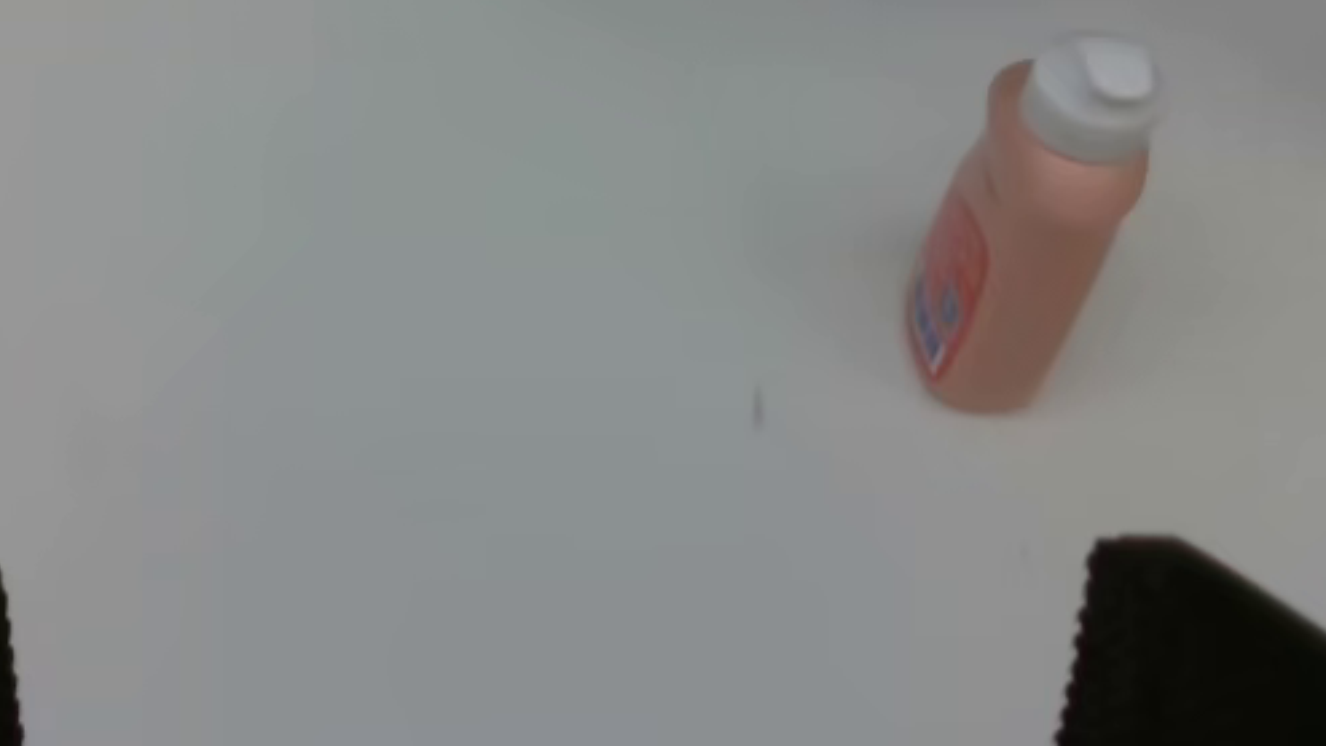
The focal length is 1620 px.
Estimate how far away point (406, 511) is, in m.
0.394
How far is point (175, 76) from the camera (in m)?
0.479
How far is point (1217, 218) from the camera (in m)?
0.452
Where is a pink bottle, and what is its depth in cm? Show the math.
Pixel: (1018, 240)
Edge pixels: (952, 186), (1105, 251)
Span in pixels = sqrt((1105 - 952)^2 + (251 - 186)^2) = 166 px
Real span ≈ 3.8 cm
Depth = focal length * real span / span in pixels = 1620 * 3.8 / 166 = 37.1 cm
